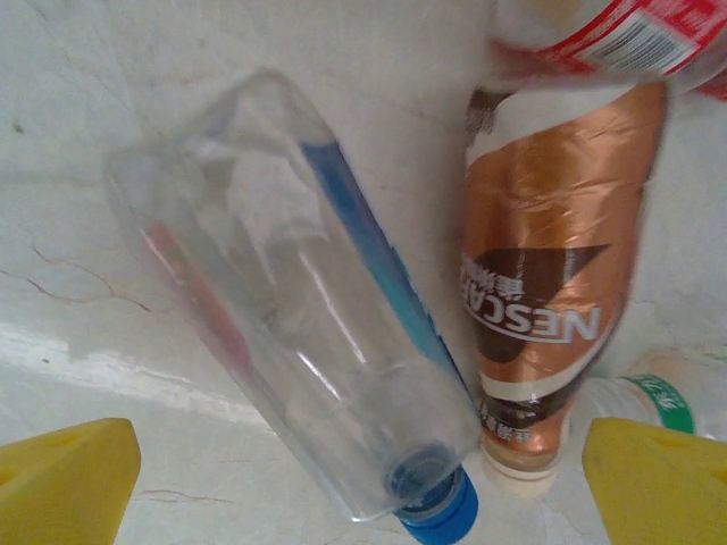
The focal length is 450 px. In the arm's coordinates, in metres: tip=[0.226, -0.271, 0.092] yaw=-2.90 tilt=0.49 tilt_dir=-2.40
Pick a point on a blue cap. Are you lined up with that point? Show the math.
Blue cap: pixel (443, 517)
Going straight down, the gripper lands at: (321, 394)
Error right in the image ≈ 0.045 m
Error up in the image ≈ -0.060 m
Image right, in the arm's axes = (cos(yaw), sin(yaw)) = (cos(-2.90), sin(-2.90)) = (-0.971, -0.239)
Image up, in the arm's axes = (-sin(yaw), cos(yaw)) = (0.239, -0.971)
Move = error right * image right + error up * image up = 0.045 * (-0.971, -0.239) + (-0.060) * (0.239, -0.971) = (-0.058, 0.048) m
New position = tip + move = (0.226, -0.271) + (-0.058, 0.048) = (0.168, -0.223) m
Distance to move = sqrt((-0.058)^2 + 0.048^2) = 0.075 m
Lined up (within 0.02 m)? 0.075 >= 0.02, so no
